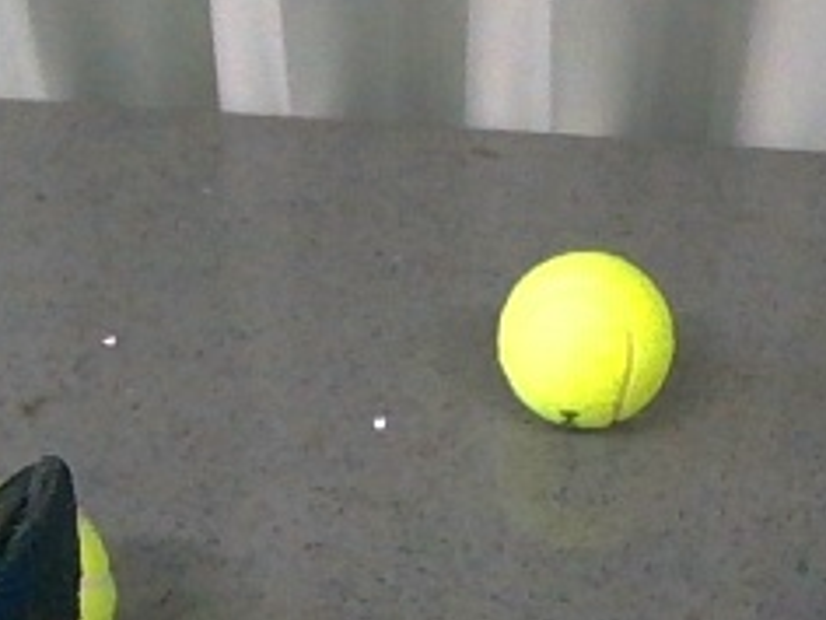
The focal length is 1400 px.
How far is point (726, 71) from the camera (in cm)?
74.9
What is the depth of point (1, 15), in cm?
74.7
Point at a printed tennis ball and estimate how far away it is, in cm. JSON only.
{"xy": [586, 331], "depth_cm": 51.8}
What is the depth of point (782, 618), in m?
0.468
